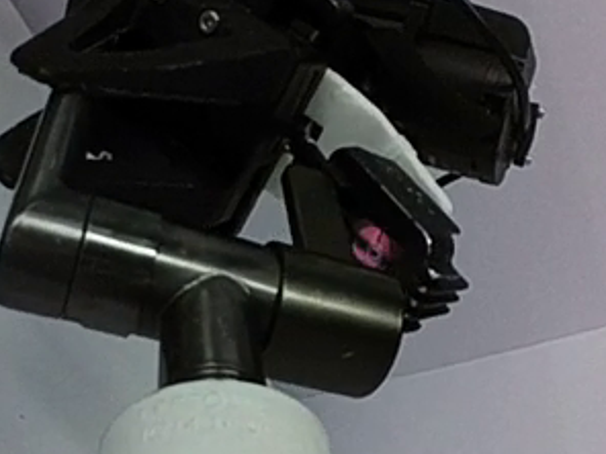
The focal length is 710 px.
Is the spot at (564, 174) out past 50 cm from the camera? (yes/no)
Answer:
yes
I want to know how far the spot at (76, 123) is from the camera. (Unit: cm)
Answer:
15.9 cm
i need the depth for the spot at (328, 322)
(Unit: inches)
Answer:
5.6 in
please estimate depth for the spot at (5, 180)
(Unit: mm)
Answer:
177 mm
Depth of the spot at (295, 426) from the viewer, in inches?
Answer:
3.9 in
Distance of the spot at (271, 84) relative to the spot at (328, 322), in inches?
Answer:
3.5 in
